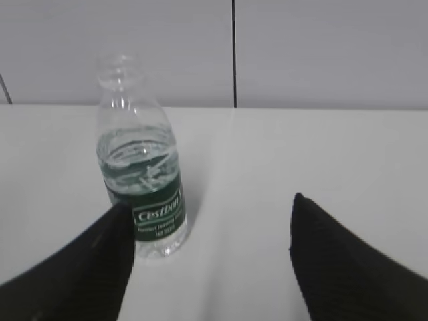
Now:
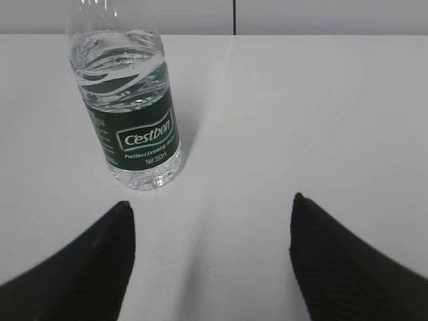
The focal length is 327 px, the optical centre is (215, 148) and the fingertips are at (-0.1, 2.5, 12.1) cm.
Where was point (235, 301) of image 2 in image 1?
out of view
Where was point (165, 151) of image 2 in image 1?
[173, 224]
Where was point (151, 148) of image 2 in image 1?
[161, 222]
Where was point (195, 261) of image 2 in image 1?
out of view
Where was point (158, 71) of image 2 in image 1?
[170, 158]
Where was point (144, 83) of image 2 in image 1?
[158, 168]
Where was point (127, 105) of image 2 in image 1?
[142, 187]
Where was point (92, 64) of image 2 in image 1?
[114, 153]
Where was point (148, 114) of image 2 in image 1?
[160, 194]
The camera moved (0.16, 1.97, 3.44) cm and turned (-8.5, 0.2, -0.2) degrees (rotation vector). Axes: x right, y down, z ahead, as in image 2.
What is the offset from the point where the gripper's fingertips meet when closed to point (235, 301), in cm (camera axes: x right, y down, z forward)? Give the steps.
In image 1: out of view, so can't triangulate
Depth ≈ 19.7 cm
Right of the camera = (x - centre x) * depth / focal length = (235 - 215) * 19.7 / 327 = 1.2 cm
Down from the camera = (y - centre y) * depth / focal length = (301 - 148) * 19.7 / 327 = 9.2 cm
Offset = (right, down, depth) - fingertips = (1.2, 9.2, 19.7) - (-0.1, 2.5, 12.1) = (1.3, 6.7, 7.6) cm
Would closing now pinch that exact spot? no
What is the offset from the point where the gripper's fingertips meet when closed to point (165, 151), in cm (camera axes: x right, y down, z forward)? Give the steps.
In image 1: (173, 224)
Lens distortion: small
Corrected for the turn = (173, 224) rotated by (8.5, -0.2, 0.2) degrees = (173, 174)
Disparity in y = 174 - 151 = 23 px
Pixels from centre = 174 - 148 = 26 px
Depth = (focal length * move down - pixels from centre * move ahead) / disparity = (327 * 1.97 - 26 * 3.44) / 23 = (644.19 - 89.44) / 23 = 554.75 / 23 = 24.1 cm
Right of the camera = (x - centre x) * depth / focal length = (165 - 215) * 24.1 / 327 = -3.7 cm
Down from the camera = (y - centre y) * depth / focal length = (151 - 148) * 24.1 / 327 = 0.2 cm
Offset = (right, down, depth) - fingertips = (-3.7, 0.2, 24.1) - (-0.1, 2.5, 12.1) = (-3.6, -2.3, 12.0) cm
Would closing now pinch that exact spot? no
